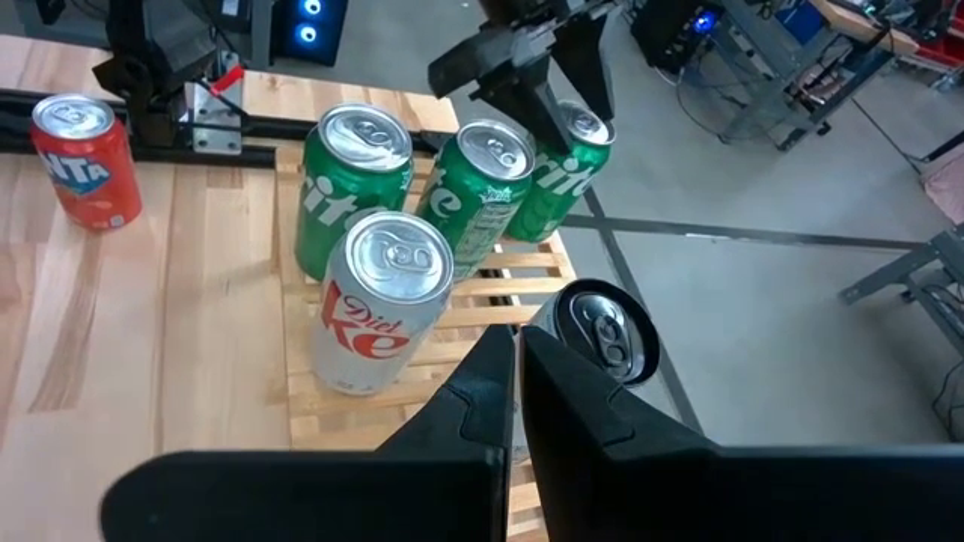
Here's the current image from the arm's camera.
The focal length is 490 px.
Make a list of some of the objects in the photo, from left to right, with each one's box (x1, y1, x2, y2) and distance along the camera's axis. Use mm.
red soda can: [32, 95, 142, 230]; 401 mm
wooden slatted rack: [276, 148, 575, 542]; 302 mm
green soda can: [294, 104, 413, 282]; 263 mm
white soda can: [312, 211, 453, 394]; 232 mm
green soda can: [416, 120, 533, 280]; 303 mm
black soda can: [529, 279, 661, 387]; 219 mm

